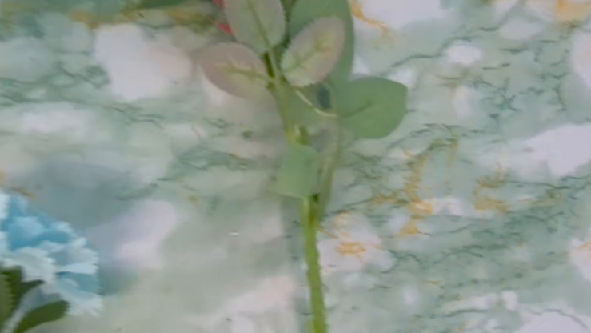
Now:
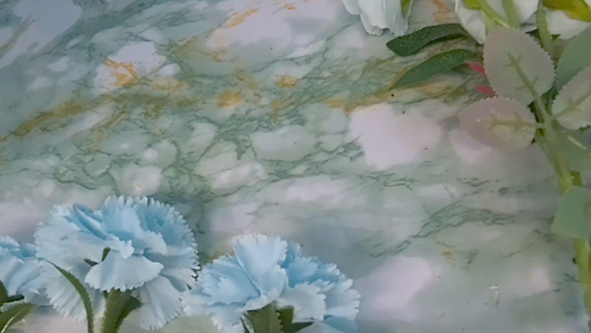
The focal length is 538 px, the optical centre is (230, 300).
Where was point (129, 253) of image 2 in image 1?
out of view
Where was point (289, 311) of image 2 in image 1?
[17, 272]
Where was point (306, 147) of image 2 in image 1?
[45, 67]
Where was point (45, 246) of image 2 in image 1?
out of view
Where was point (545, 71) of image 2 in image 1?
[278, 21]
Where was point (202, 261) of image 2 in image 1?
out of view
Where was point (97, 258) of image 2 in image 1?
out of view
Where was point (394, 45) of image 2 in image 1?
out of view
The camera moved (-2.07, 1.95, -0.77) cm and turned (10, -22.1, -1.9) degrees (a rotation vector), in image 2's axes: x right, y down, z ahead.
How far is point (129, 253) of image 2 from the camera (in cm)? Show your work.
Match in image 1: out of view, so can't triangulate
Depth ≈ 22.9 cm
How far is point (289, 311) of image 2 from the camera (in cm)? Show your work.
Match in image 1: (17, 272)
Lens distortion: small
Without the rotation = (17, 272) rotated by (-10, 22.1, 1.9) degrees = (234, 363)
Shift in x = 234 - 289 = -55 px
Pixels from centre = 234 - 230 = 4 px
Depth = (focal length × move right - pixels from centre × move ahead) / shift = (538 × (-2.07) - 4 × (-0.77)) / (-55) = (-1113.66 - (-3.08)) / (-55) = -1110.58 / (-55) = 20.2 cm
